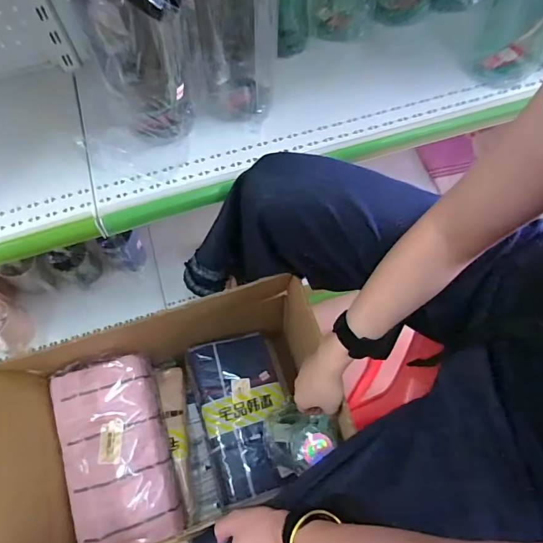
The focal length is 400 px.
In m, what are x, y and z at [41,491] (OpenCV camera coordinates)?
(-0.369, 0.353, 0.619)

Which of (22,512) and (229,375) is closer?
(22,512)

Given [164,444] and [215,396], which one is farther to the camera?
[215,396]

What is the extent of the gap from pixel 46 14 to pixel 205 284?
49.3 cm

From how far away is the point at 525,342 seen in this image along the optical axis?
1.435 feet

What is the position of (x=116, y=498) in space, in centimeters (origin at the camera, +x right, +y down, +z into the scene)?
(-27.5, 40.1, 68.7)

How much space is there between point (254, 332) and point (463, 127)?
0.596 meters

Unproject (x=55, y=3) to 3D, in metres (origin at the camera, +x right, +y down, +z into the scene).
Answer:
(-0.331, -0.410, 0.603)

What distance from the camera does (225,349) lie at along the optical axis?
90.4 cm

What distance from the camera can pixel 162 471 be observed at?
2.388 ft

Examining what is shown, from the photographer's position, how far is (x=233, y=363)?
88.8 cm

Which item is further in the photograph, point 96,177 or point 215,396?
point 215,396

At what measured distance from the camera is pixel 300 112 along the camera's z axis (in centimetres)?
64.7

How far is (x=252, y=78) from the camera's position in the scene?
2.194 ft

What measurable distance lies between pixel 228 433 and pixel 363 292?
501 millimetres

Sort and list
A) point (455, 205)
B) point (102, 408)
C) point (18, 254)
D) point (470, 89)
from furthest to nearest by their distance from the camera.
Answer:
point (102, 408), point (470, 89), point (18, 254), point (455, 205)

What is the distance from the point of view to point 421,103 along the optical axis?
0.652 meters

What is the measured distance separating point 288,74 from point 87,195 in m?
0.390

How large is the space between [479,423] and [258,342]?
557mm

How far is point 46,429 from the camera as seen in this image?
697 millimetres

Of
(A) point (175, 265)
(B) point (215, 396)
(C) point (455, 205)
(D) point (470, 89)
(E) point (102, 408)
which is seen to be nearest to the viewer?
(C) point (455, 205)

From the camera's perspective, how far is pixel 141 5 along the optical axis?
1.417ft

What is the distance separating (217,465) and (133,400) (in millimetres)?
218
